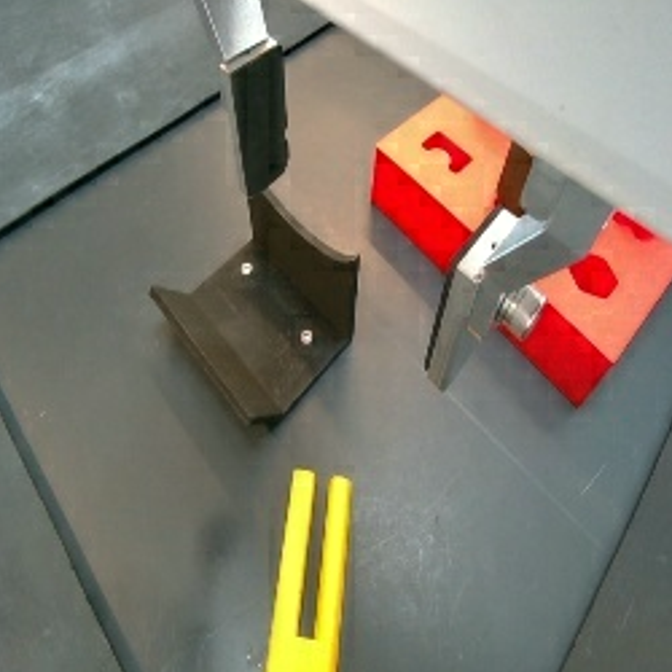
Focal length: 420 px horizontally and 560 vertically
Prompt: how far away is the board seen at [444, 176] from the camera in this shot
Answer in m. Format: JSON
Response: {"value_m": 0.361}

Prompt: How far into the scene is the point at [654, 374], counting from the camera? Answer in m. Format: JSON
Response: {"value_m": 0.339}

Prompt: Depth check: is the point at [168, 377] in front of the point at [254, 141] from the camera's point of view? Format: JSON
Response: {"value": false}

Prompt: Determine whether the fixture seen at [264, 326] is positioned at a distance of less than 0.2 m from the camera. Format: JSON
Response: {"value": false}

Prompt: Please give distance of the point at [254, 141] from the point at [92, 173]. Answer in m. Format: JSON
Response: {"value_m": 0.357}

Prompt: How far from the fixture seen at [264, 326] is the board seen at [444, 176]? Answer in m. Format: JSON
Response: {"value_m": 0.181}

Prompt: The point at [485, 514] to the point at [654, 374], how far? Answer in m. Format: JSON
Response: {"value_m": 0.176}

